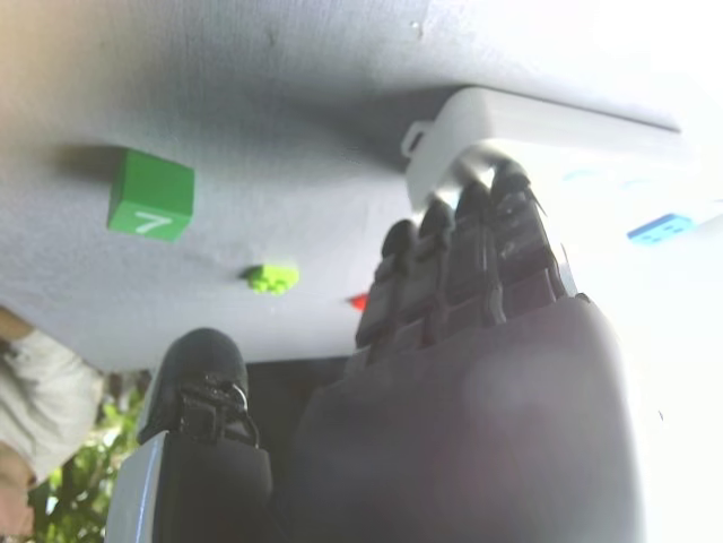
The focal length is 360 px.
the point at (525, 63) distance to camera - 19.8cm
depth at the point at (145, 192) - 20.6cm
more distant of the point at (295, 127) / the point at (83, 51) - the point at (295, 127)
the point at (61, 60) or the point at (637, 20) farther away - the point at (637, 20)
the point at (192, 85) distance from viewpoint - 17.7cm
